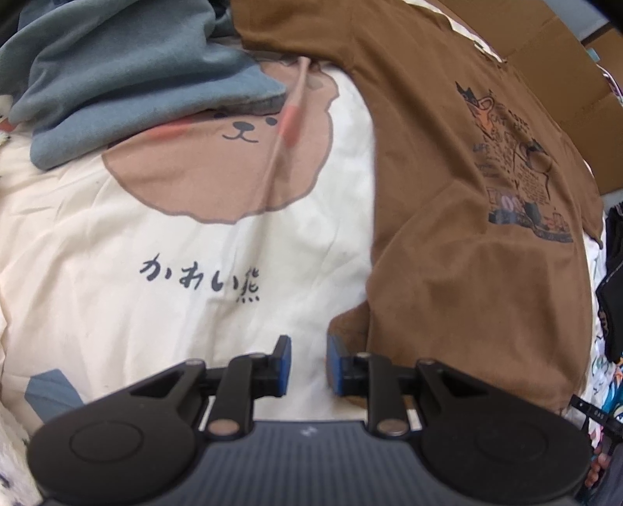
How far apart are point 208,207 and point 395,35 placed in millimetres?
333

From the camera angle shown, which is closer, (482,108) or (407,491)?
(407,491)

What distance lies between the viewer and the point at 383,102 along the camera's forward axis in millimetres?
249

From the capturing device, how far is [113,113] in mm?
166

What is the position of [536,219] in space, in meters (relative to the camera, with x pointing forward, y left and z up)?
(0.288, -0.305, 0.070)

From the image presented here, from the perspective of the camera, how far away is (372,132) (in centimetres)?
24.0

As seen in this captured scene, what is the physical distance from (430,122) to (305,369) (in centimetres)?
26.1

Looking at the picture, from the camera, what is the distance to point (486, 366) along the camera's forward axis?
23.1 centimetres

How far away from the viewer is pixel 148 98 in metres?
0.181

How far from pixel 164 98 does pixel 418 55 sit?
31.0 cm

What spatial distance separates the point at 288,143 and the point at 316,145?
2.6cm

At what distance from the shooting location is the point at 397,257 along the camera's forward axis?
18.9cm

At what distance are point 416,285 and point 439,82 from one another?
27.8cm

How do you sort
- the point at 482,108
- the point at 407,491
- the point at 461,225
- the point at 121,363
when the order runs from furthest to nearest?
the point at 482,108 > the point at 461,225 > the point at 121,363 > the point at 407,491

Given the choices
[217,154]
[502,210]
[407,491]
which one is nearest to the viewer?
[407,491]

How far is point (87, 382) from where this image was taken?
14.9 cm

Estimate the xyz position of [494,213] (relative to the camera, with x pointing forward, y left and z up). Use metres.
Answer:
(0.255, -0.199, 0.062)

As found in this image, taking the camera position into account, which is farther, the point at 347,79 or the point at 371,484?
the point at 347,79

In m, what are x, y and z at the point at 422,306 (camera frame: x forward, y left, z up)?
(0.185, -0.079, -0.023)

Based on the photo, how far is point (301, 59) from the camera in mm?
225

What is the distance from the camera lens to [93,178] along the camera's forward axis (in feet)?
0.537

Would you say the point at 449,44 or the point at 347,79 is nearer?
the point at 347,79

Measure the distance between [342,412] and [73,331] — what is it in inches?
8.28
